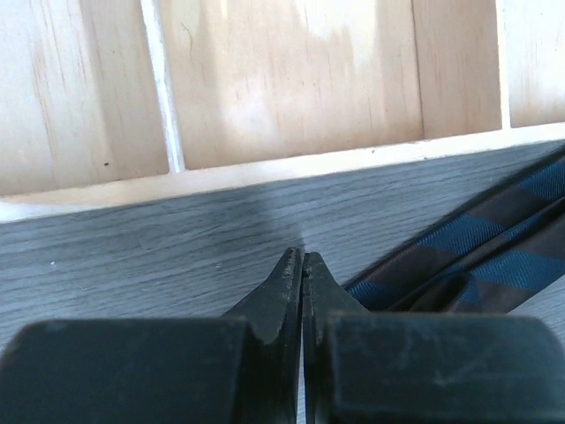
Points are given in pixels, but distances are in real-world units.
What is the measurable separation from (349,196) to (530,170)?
10.3 centimetres

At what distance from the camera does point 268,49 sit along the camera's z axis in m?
0.15

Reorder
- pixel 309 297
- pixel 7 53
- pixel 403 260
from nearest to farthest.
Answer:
pixel 309 297 < pixel 7 53 < pixel 403 260

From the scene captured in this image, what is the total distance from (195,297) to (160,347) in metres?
0.12

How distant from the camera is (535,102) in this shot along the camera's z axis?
0.18m

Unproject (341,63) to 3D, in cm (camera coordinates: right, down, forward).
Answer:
(2.5, -6.1, 15.6)

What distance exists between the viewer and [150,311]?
5.92 inches

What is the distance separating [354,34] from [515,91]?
0.290 ft

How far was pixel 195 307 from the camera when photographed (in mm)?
154

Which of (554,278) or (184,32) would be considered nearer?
(184,32)

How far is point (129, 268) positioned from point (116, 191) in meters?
0.06

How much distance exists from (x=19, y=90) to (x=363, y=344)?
145mm

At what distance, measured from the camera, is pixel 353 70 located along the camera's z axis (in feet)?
0.52

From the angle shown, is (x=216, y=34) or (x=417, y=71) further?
(x=417, y=71)

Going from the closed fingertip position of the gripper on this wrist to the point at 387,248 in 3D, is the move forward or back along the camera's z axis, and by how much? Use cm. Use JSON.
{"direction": "forward", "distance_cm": 2.4}

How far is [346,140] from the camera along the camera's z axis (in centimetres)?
16.0

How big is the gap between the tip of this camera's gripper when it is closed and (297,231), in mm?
16

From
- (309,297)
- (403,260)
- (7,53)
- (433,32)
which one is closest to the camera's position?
(309,297)

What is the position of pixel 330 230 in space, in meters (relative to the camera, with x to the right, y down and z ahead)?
(0.021, 0.008, 0.165)

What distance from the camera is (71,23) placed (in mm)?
133

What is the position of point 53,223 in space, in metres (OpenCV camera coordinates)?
(-0.081, 0.004, 0.140)

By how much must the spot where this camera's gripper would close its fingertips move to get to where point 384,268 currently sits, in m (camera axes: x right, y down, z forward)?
(0.039, 0.007, 0.022)

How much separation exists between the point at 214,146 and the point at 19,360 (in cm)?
12.0

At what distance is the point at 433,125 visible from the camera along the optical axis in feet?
0.53

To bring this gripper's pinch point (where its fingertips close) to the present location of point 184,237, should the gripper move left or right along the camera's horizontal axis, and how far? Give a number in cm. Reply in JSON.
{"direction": "left", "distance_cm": 4.5}

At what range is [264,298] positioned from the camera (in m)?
0.10

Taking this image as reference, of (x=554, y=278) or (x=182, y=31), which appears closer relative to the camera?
(x=182, y=31)
